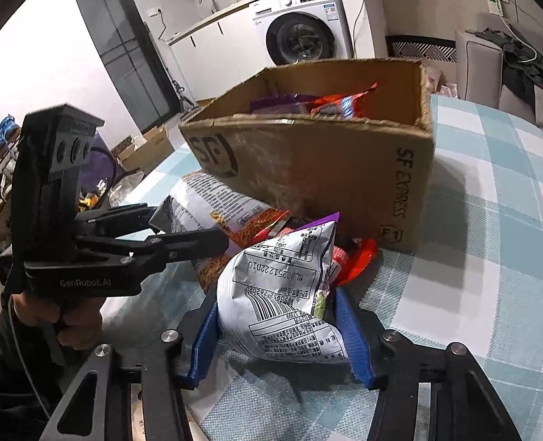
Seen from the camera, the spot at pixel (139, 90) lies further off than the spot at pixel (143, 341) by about 166.3 cm.
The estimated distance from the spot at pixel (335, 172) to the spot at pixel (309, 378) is 12.2 cm.
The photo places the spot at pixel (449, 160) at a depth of 19.8 cm.
